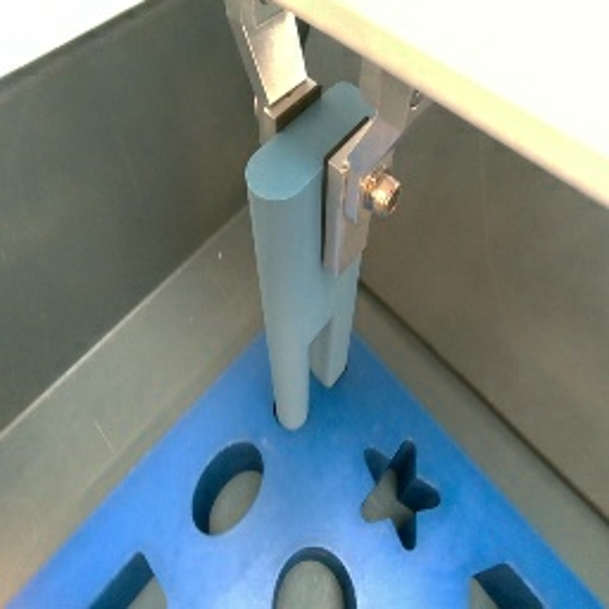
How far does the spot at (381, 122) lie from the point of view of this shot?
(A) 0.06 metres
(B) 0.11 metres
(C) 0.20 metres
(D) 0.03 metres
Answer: (B) 0.11 metres
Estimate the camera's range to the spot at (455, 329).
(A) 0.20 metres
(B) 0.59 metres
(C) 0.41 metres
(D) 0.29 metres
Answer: (D) 0.29 metres
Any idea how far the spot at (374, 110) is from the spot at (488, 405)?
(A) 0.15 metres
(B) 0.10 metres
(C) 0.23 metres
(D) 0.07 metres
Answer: (C) 0.23 metres
